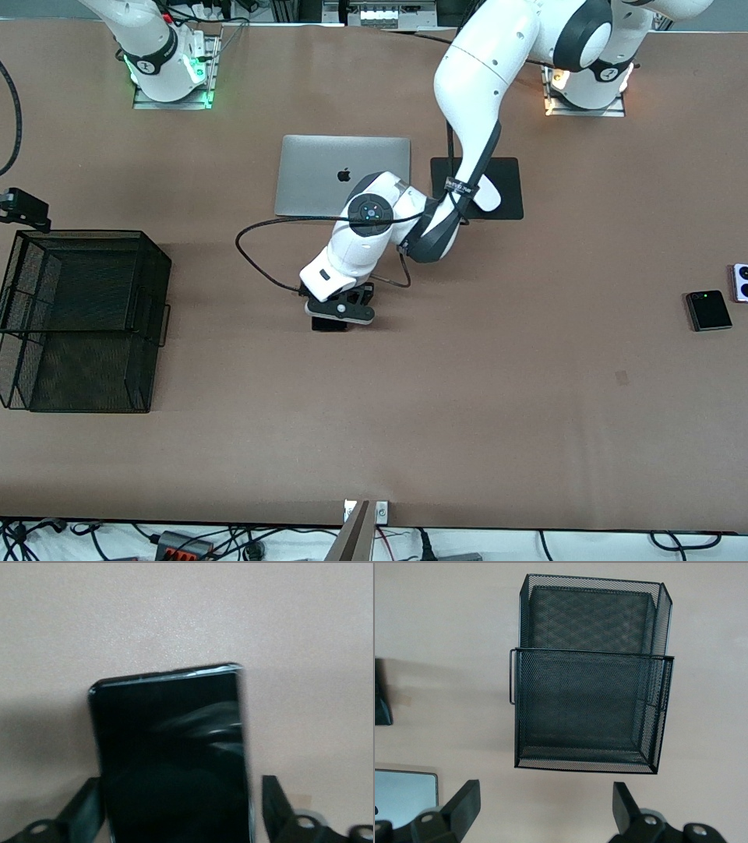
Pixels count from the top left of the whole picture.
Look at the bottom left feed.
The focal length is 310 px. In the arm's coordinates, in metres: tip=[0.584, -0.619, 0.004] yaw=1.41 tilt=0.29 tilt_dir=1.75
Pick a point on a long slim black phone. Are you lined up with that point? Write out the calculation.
Long slim black phone: at (173, 762)
Going straight down, the gripper lands at: (184, 785)
Offset right in the image ≈ -0.009 m
Offset up in the image ≈ 0.019 m
Image right, in the arm's axes = (cos(yaw), sin(yaw)) = (cos(1.41), sin(1.41)) = (0.160, 0.987)
Image up, in the arm's axes = (-sin(yaw), cos(yaw)) = (-0.987, 0.160)
Move = offset right · image right + offset up · image up = -0.009 · (0.160, 0.987) + 0.019 · (-0.987, 0.160) = (-0.020, -0.006) m
Target = tip + move = (0.584, -0.619) + (-0.020, -0.006) = (0.564, -0.625) m
Distance to move = √((-0.020)² + (-0.006)²) = 0.021 m
Lined up (within 0.02 m)? 0.021 ≥ 0.02, so no
